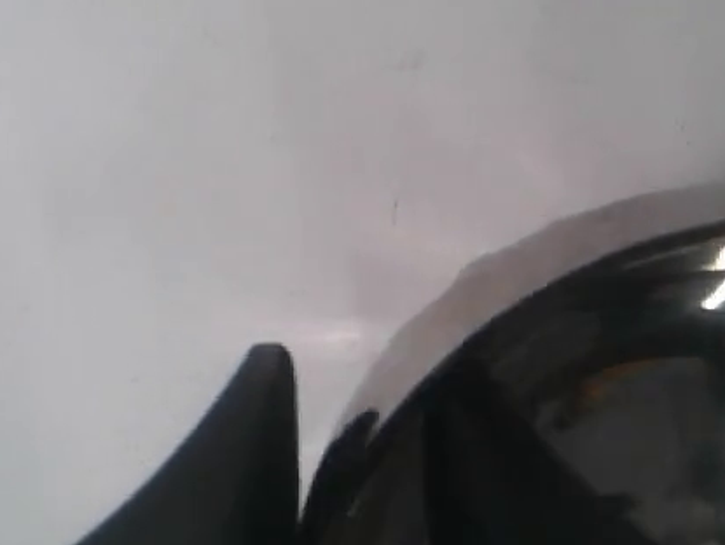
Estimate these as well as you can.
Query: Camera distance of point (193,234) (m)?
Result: 0.156m
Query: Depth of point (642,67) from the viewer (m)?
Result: 0.153m
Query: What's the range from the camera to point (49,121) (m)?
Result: 0.149m
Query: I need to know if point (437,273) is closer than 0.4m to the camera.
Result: Yes
